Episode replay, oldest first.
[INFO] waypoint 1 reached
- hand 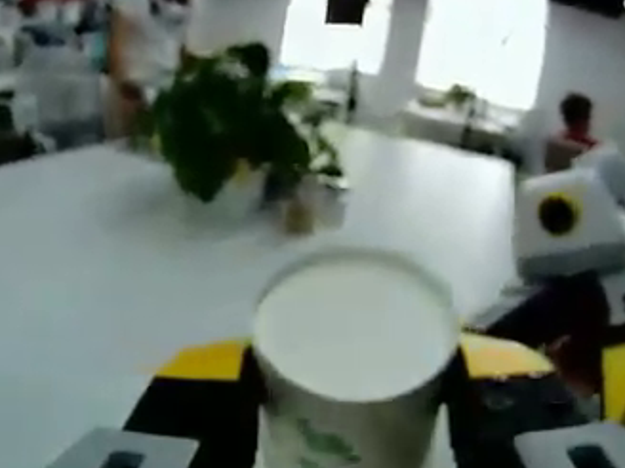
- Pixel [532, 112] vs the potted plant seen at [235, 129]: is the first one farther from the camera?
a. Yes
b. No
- a
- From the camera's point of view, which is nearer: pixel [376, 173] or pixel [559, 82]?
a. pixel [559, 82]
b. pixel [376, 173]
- b
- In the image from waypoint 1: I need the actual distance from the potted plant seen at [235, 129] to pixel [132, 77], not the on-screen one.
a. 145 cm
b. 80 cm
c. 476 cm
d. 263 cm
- b
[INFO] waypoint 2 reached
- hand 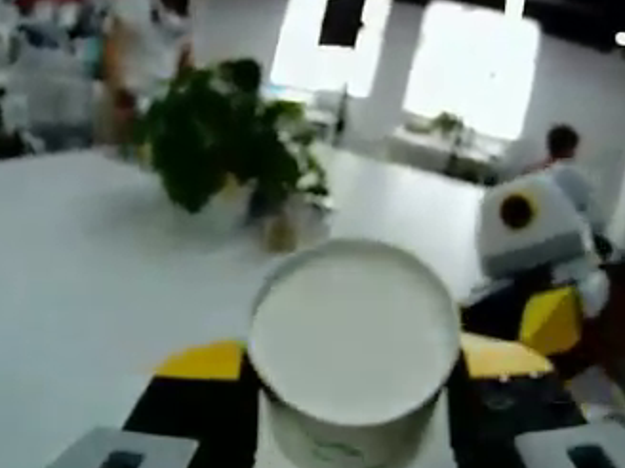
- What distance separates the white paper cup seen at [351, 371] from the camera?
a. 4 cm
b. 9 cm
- b
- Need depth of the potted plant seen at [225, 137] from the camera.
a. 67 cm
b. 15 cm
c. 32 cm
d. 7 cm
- a
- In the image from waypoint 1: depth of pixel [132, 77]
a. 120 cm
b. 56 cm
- a
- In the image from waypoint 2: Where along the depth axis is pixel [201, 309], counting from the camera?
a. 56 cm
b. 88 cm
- a
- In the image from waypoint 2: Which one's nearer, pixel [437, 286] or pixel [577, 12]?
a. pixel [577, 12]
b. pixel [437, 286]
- b
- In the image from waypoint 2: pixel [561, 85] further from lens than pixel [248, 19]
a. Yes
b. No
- b
